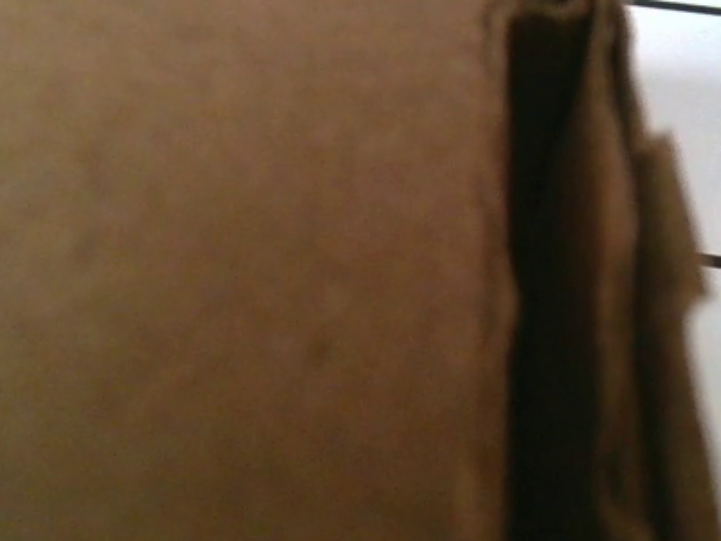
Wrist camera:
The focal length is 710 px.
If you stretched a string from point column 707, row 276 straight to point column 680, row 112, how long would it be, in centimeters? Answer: 5.8
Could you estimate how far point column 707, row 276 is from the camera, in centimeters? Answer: 18.7
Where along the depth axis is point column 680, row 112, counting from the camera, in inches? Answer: 8.4
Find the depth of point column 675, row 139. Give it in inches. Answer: 8.2
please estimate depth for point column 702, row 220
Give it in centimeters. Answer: 19.5
